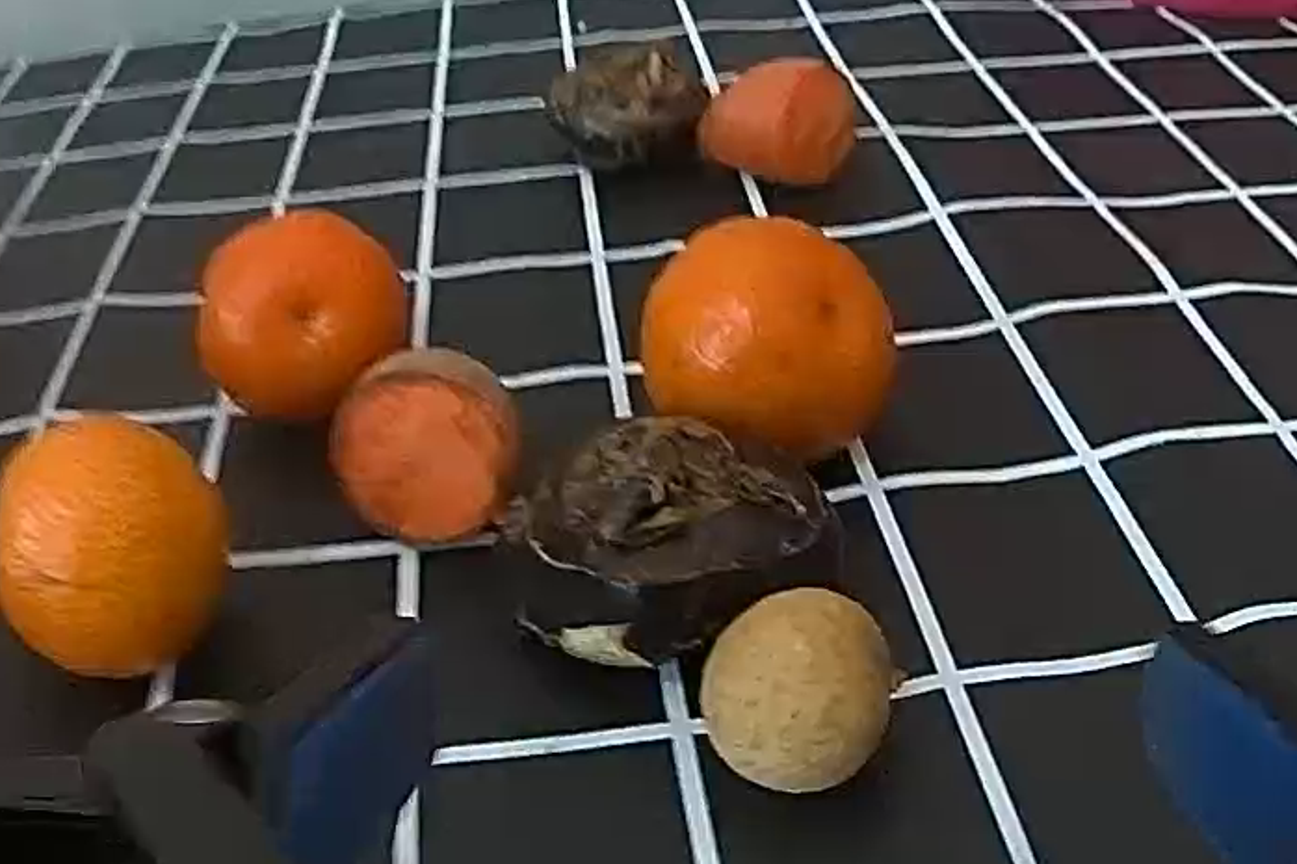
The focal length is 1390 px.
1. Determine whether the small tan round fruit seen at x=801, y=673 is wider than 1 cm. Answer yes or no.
yes
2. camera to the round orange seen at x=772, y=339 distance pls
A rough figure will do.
22 cm
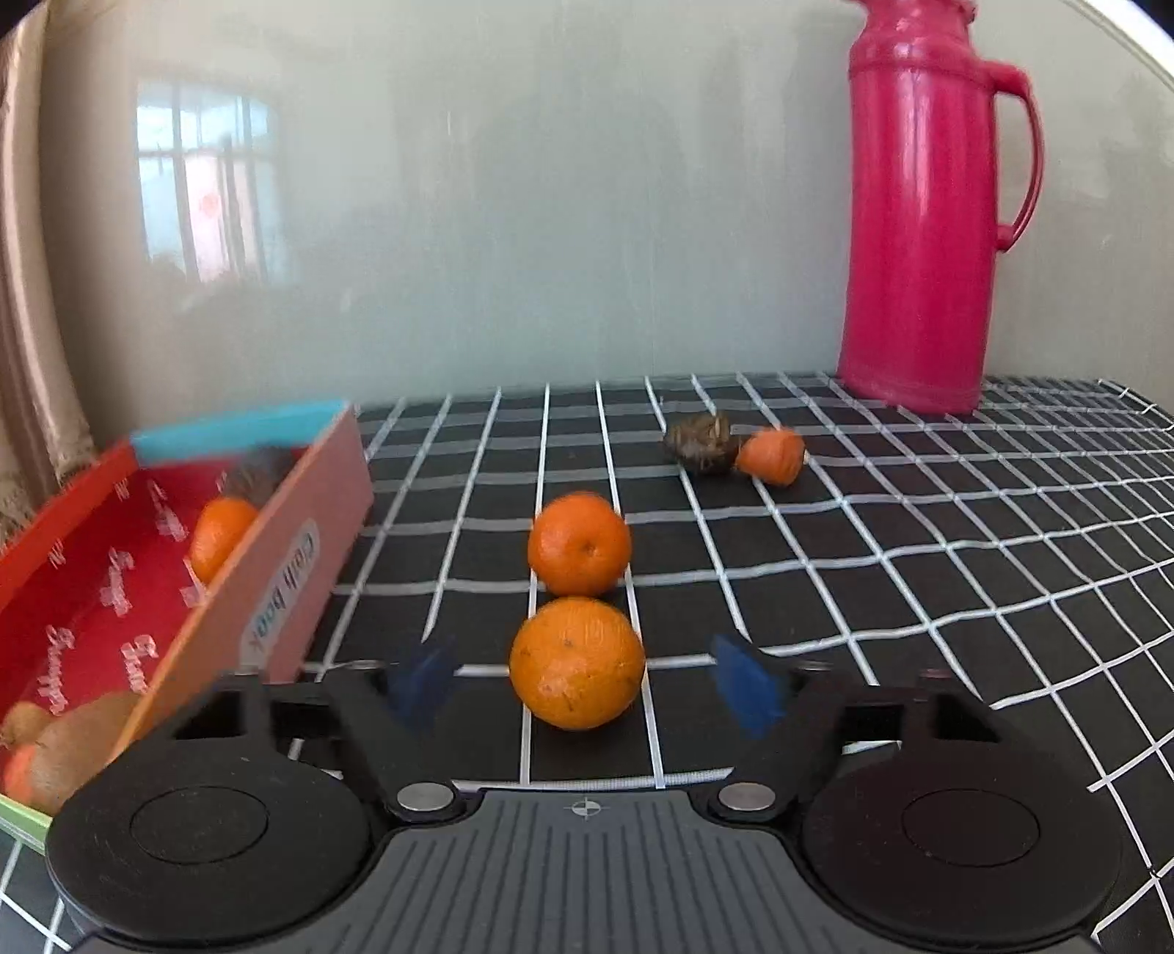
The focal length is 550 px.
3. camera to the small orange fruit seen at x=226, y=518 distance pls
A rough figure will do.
20 cm
